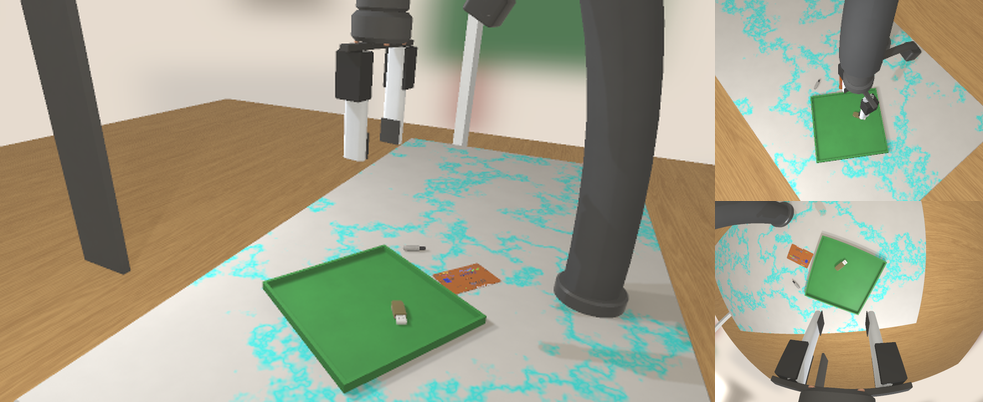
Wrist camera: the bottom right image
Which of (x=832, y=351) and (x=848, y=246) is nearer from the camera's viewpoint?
(x=848, y=246)

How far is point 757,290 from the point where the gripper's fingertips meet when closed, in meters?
0.463

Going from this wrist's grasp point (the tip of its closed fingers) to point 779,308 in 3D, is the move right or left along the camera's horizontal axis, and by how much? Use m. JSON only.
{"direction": "left", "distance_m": 0.293}

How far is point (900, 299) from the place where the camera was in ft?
1.274

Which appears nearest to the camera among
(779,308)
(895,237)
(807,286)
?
(895,237)

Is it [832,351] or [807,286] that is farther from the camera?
[832,351]

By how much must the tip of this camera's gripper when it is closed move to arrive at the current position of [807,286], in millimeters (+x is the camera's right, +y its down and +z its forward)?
(-133, -74, 199)

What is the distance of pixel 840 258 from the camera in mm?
322

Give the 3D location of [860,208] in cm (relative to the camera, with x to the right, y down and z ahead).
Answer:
(3.3, -26.6, 24.7)

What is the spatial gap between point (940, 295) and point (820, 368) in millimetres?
2244

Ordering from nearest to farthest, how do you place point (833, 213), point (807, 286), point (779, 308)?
1. point (833, 213)
2. point (807, 286)
3. point (779, 308)

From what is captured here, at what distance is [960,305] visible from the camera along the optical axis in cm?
134.6

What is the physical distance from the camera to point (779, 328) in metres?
0.488

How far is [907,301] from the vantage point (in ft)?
1.282

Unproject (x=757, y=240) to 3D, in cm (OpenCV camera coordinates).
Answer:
(-34.2, -22.9, 28.1)

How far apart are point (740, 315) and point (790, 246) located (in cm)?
58.7

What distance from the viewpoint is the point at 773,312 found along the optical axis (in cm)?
43.9

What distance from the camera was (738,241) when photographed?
26.8cm

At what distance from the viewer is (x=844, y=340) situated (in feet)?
5.714

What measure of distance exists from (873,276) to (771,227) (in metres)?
0.395

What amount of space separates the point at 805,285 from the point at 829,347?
5.620 ft

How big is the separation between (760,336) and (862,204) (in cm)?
281.1

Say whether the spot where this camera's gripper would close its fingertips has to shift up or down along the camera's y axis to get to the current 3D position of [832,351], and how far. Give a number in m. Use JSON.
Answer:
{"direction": "down", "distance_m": 0.889}

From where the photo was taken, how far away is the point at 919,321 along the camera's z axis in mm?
1522

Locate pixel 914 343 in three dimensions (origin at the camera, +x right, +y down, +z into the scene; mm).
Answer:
(1243, 798, 1786)

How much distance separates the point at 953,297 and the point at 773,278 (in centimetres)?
220.0
